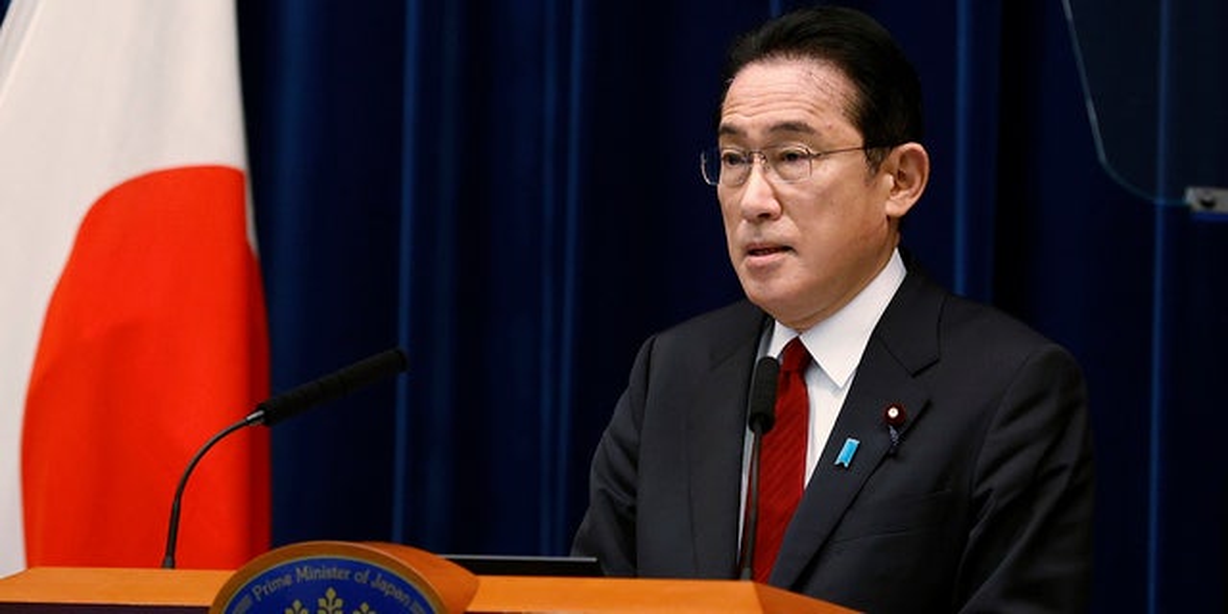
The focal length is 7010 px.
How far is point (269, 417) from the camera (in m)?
5.739
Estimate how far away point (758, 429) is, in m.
5.667
